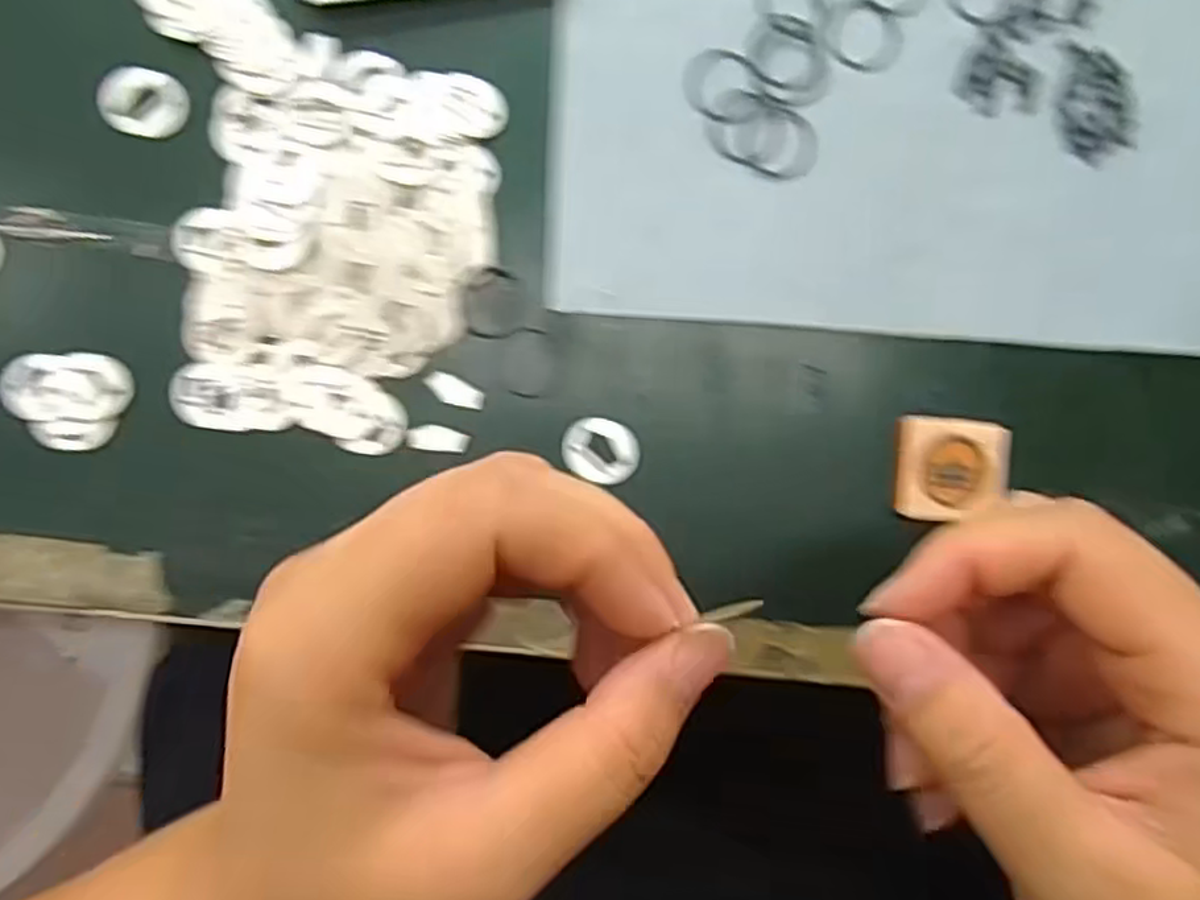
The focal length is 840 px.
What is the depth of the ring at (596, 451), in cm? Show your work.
Opposite edges: (560, 452), (641, 452)
Physical span ≈ 2.3 cm
Span in pixels = 641 - 560 = 81 px
Depth = focal length × physical span / span in pixels = 840 × 2.3 / 81 = 23.9 cm
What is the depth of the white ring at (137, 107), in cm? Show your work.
Opposite edges: (96, 102), (190, 102)
Physical span ≈ 2.6 cm
Span in pixels = 190 - 96 = 94 px
Depth = focal length × physical span / span in pixels = 840 × 2.6 / 94 = 23.2 cm
